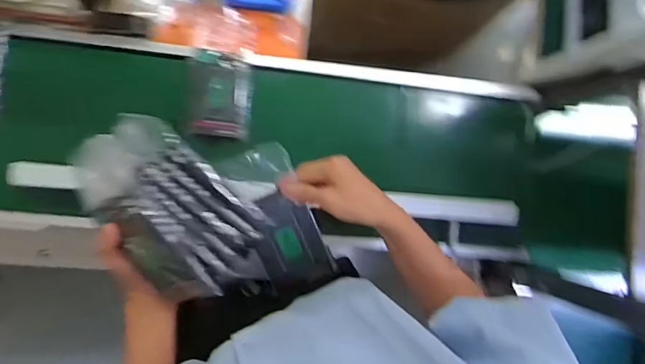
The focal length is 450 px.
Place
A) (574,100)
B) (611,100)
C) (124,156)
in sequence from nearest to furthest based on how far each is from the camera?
1. (124,156)
2. (611,100)
3. (574,100)

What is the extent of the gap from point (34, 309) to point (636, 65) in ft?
5.422

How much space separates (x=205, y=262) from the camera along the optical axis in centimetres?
47.1

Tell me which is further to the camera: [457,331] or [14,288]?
[14,288]

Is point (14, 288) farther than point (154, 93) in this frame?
Yes

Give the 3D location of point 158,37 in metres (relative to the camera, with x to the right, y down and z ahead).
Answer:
(-0.273, -0.239, 0.748)

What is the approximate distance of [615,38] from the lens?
0.743 metres

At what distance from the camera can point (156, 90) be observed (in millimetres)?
751

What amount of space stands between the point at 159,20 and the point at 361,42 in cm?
60.2

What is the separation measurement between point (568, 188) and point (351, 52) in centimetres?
68.7

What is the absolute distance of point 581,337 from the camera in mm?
748

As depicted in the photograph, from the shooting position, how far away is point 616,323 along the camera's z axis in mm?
678

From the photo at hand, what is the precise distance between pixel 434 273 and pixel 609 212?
1.201 ft

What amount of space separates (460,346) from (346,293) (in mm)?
138

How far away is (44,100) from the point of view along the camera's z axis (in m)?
0.720

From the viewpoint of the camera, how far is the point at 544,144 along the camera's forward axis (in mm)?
768

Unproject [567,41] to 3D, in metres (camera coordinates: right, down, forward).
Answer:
(0.464, -0.266, 0.851)

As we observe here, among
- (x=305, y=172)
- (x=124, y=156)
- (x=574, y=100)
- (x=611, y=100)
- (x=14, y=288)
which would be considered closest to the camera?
(x=124, y=156)

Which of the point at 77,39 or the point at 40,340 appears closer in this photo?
the point at 77,39

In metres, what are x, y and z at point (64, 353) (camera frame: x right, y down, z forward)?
(-0.817, 0.542, 1.424)

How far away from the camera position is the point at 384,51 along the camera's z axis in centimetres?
118.5

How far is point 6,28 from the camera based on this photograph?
26.03 inches

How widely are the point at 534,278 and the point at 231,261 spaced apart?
23.15 inches
